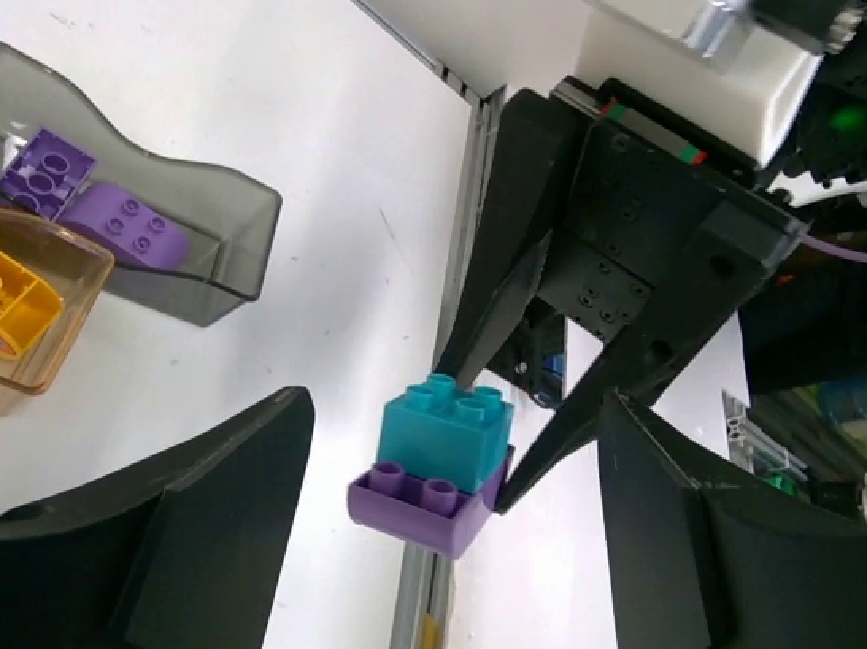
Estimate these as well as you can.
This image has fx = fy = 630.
Q1. Which direction, right or left, gets the purple end brick at (399, 516) over to the yellow-orange lego at (8, 305)?
a. right b. left
A1. b

Q2. So to get the yellow-orange lego at (8, 305) to the purple end brick at (399, 516), are we moving it closer to the camera or farther from the camera?
a. closer b. farther
A2. a

Q3. In the camera image, is the purple end brick at (399, 516) up or down from the yellow-orange lego at (8, 305)?
a. up b. down
A3. b

